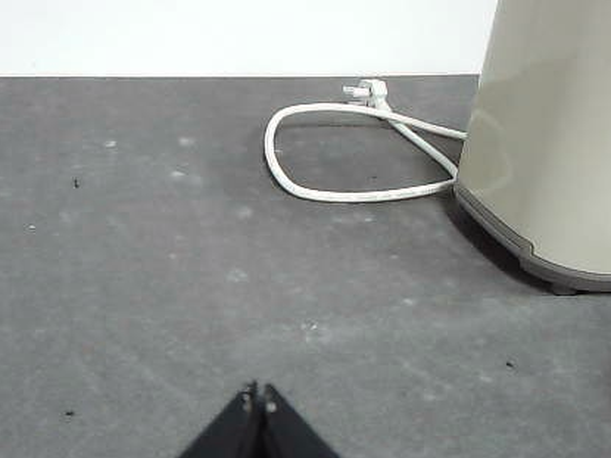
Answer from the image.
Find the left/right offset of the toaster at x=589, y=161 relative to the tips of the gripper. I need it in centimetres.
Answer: Right by 17.6 centimetres.
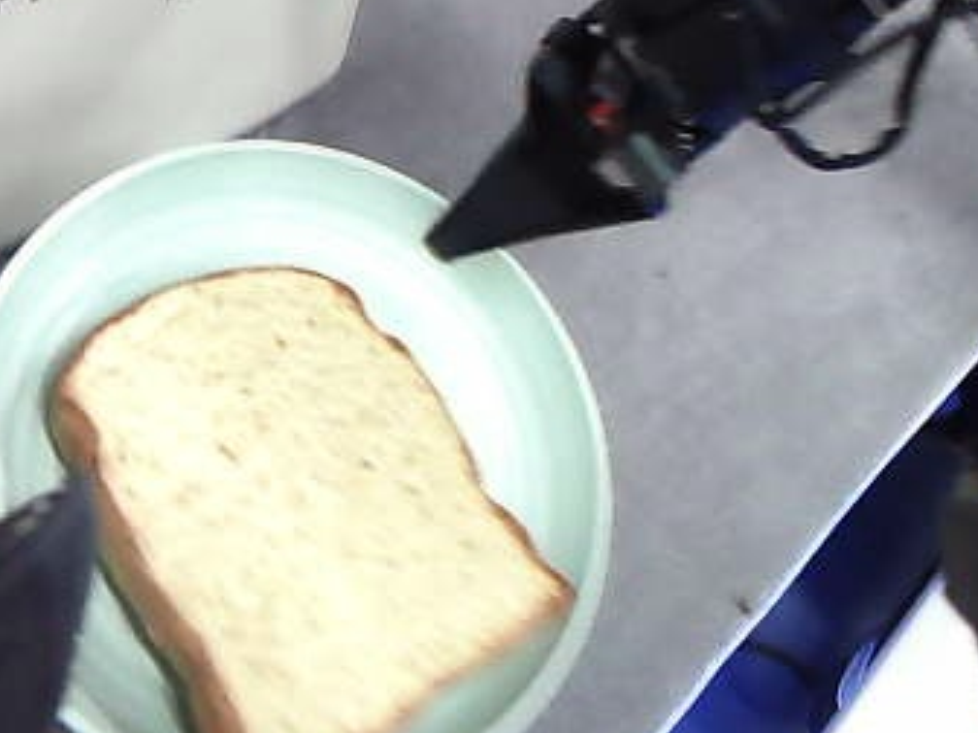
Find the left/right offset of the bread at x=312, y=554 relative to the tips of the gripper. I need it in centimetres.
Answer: Left by 6.6 centimetres.
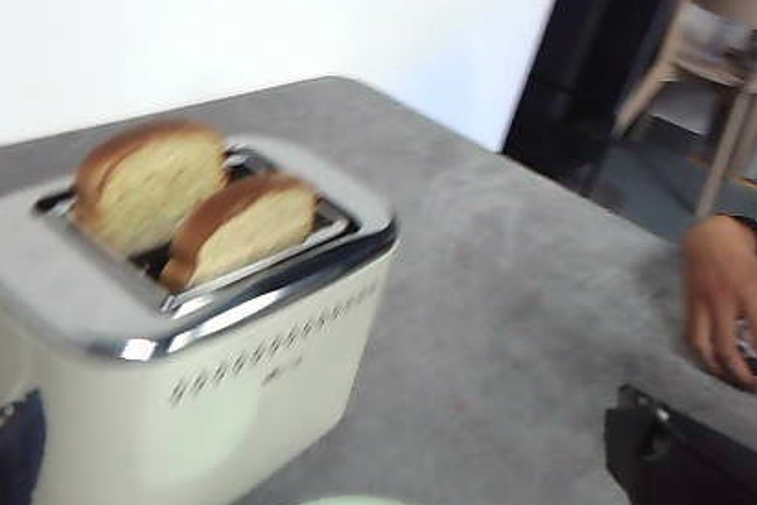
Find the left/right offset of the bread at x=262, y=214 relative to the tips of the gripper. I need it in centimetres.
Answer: Left by 3.7 centimetres.
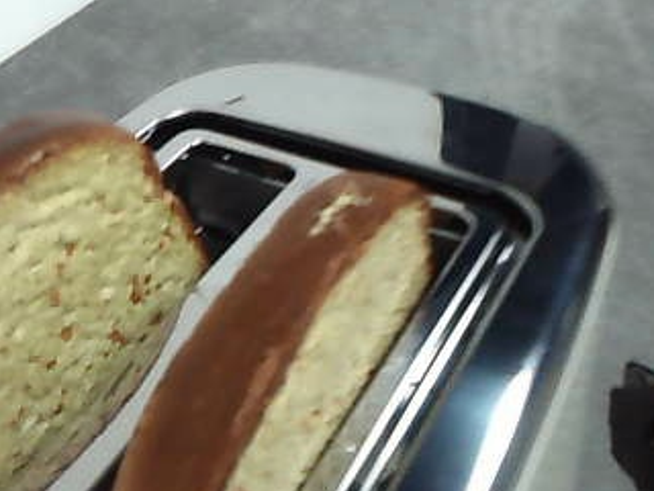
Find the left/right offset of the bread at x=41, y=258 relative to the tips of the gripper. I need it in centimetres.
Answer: Left by 5.9 centimetres.
